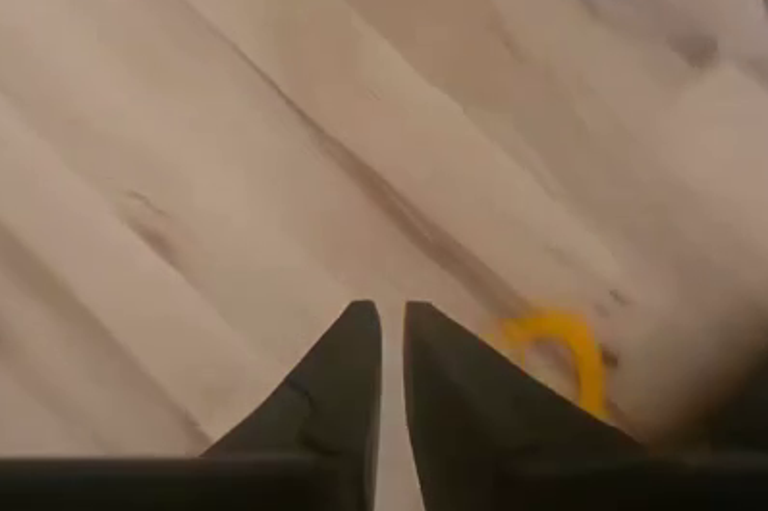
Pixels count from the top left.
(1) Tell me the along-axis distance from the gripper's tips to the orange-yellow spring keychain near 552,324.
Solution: 14.2 centimeters
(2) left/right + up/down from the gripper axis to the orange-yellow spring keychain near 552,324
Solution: right by 8.4 centimeters, down by 8.1 centimeters
